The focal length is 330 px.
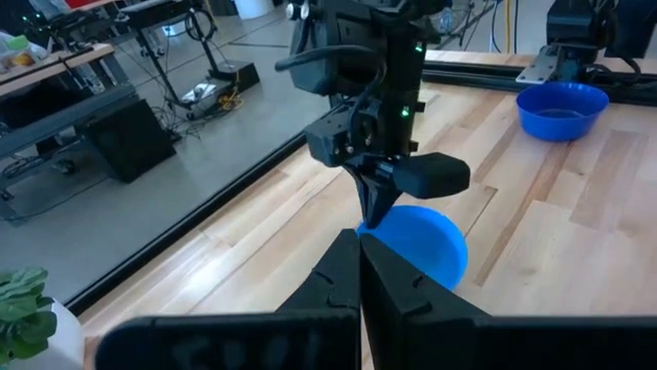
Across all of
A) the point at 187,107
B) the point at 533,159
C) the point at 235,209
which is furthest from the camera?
the point at 187,107

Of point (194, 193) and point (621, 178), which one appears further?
point (194, 193)

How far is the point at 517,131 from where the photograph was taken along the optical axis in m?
0.53

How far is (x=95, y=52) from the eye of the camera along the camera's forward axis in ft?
7.72

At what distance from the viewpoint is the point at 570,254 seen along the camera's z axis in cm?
35.2

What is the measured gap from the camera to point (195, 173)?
2389 millimetres

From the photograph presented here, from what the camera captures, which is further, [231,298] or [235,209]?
[235,209]

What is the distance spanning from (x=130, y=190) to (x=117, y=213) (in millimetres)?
242

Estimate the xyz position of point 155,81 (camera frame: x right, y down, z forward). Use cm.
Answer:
(-196.1, -118.4, 367.9)

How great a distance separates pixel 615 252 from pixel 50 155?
3458mm

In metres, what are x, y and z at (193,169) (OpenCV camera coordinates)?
(-1.012, -0.139, 2.433)

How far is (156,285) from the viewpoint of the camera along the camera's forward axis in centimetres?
45.6

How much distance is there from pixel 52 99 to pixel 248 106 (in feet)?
4.80

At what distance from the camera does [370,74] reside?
0.28 m

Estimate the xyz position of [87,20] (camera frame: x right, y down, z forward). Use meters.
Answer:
(-2.008, -1.383, 2.709)

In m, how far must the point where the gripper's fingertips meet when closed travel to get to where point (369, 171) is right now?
0.24

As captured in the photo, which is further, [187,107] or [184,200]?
[187,107]

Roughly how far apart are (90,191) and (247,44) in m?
3.00

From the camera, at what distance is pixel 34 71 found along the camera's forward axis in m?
2.14

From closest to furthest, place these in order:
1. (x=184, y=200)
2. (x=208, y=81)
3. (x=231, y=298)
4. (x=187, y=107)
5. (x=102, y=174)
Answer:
(x=231, y=298) → (x=184, y=200) → (x=102, y=174) → (x=187, y=107) → (x=208, y=81)

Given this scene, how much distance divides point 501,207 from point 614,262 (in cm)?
12.4

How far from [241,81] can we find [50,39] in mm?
1491

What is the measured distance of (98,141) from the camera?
2276mm

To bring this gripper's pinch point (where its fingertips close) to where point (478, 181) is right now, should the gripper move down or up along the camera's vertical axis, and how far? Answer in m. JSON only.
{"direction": "up", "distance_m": 0.028}

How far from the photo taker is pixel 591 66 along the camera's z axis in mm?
553

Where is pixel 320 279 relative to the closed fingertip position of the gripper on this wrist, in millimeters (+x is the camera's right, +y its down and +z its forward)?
(-12, 1, -37)

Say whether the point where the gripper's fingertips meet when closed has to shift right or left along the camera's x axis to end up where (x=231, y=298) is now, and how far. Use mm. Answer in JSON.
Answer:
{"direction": "left", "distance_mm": 134}
